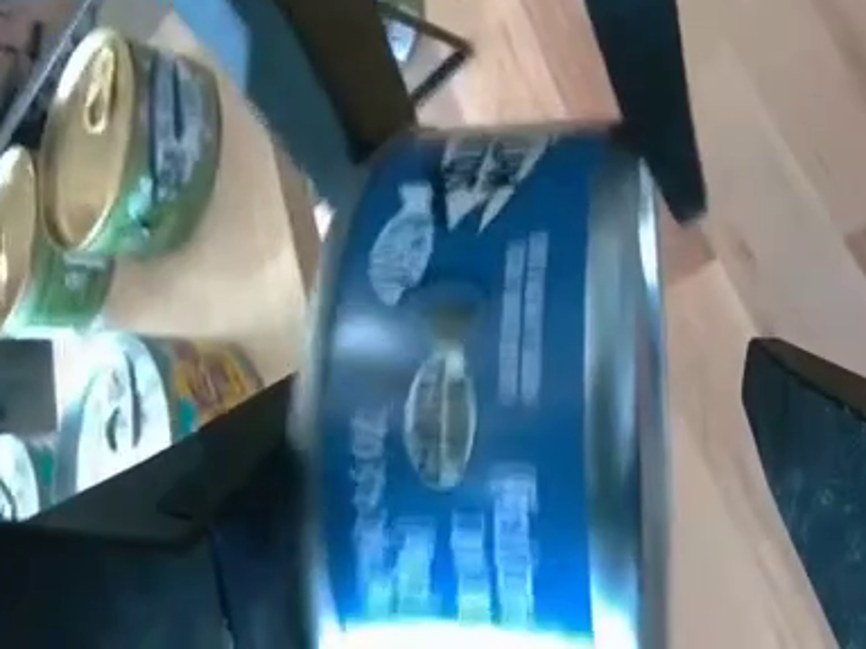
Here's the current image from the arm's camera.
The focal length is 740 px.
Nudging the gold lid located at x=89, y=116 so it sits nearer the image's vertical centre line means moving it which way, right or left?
Right
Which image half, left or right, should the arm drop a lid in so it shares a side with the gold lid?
Left
